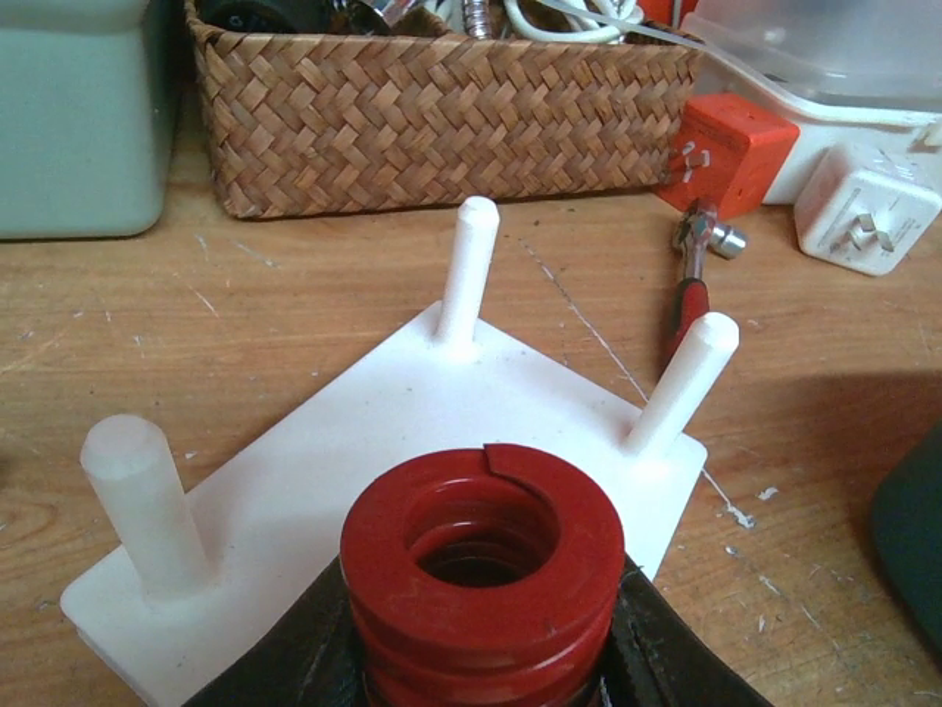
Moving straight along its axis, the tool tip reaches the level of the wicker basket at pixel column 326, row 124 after 202 mm.
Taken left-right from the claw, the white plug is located 220 mm to the right.
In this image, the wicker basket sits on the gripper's left.
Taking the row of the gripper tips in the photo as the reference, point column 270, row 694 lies below it.
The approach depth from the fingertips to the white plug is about 265 mm.
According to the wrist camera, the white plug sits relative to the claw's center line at 13 mm up.
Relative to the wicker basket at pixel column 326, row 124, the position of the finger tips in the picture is lower.
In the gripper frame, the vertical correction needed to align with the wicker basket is 57 mm up.
